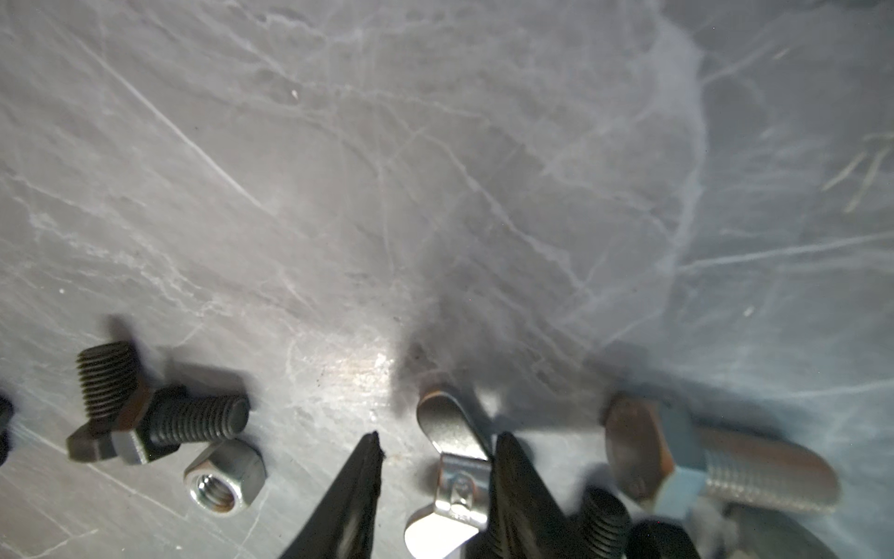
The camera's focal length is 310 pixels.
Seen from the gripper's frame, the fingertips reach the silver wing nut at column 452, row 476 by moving 0.5 centimetres right, 0.3 centimetres down and 0.5 centimetres back.
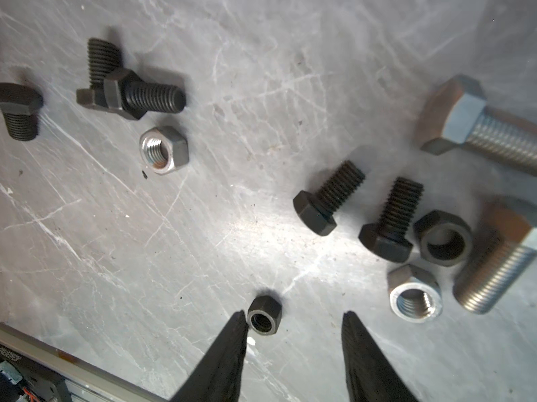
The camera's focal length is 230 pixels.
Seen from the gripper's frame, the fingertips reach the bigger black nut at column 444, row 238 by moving 7.5 centimetres right, 2.1 centimetres up and 2.7 centimetres forward.
